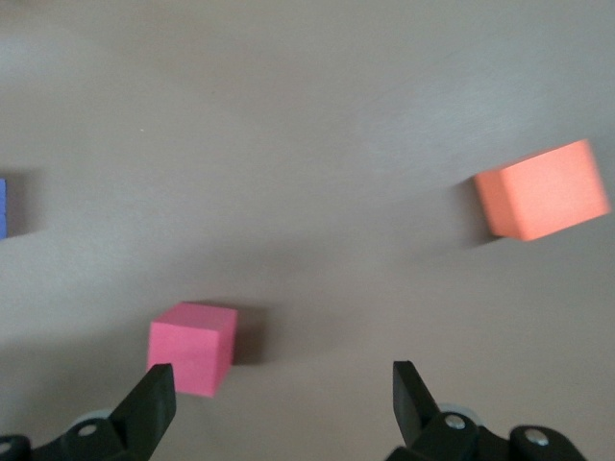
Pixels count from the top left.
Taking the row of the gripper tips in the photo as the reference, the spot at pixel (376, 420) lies below it.
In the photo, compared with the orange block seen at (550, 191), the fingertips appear lower.
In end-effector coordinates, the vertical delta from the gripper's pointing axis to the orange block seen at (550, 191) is 8 cm up.
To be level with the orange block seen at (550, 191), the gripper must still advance 12 cm.
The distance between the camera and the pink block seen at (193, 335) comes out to 31 cm.
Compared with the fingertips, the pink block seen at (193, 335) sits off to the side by 9 cm left.
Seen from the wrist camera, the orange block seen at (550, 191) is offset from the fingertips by 19 cm right.
